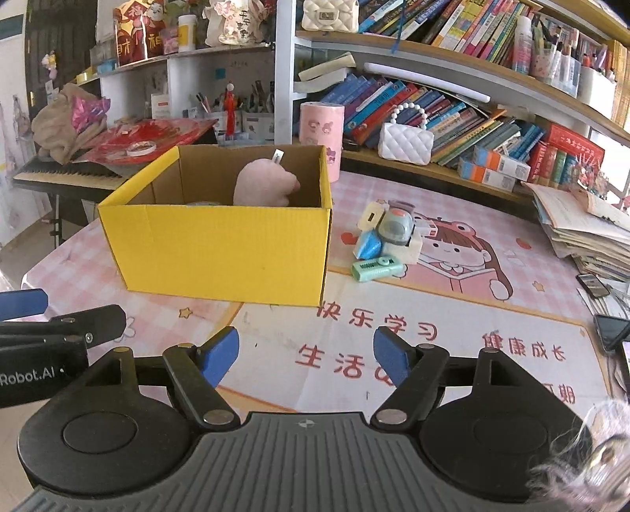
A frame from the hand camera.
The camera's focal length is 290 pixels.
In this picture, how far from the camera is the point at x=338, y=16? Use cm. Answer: 46.0 centimeters.
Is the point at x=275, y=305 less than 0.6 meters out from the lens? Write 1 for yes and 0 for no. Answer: 1
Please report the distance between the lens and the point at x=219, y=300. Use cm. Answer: 31.6 centimeters.
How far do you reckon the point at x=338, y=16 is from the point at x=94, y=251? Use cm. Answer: 64.9 centimeters.
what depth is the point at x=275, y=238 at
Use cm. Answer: 26.2 centimeters.
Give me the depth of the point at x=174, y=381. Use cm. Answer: 7.0 centimeters.
